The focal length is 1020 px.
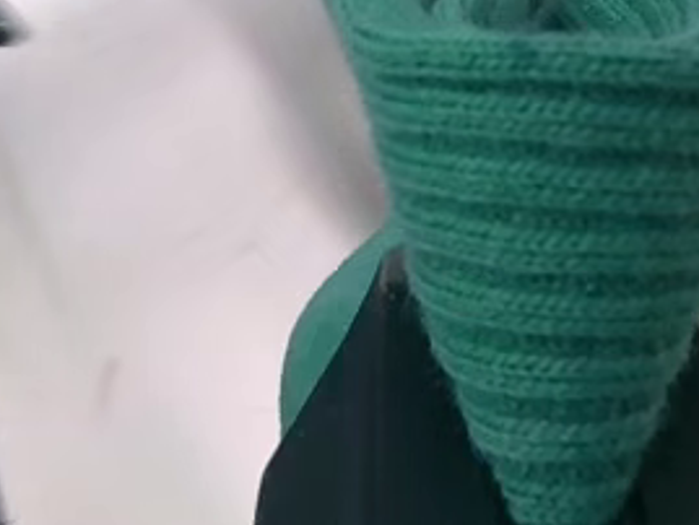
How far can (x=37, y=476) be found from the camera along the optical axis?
288 mm

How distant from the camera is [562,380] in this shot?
0.060 meters

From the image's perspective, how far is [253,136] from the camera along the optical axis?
0.307 m

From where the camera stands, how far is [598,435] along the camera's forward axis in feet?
0.200

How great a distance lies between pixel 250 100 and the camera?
1.036 ft

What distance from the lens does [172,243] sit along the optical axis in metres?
0.304

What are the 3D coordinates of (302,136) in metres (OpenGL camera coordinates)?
(-0.014, 0.036, -0.295)

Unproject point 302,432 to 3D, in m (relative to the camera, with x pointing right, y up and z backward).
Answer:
(-0.003, -0.011, -0.068)

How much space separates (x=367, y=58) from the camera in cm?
6.0

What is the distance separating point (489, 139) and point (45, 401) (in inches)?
10.51

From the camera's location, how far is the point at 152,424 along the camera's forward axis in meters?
0.275

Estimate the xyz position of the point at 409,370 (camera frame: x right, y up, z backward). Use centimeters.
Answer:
(0.4, -0.7, -6.9)

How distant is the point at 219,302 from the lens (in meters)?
0.282

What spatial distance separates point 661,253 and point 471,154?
0.040ft
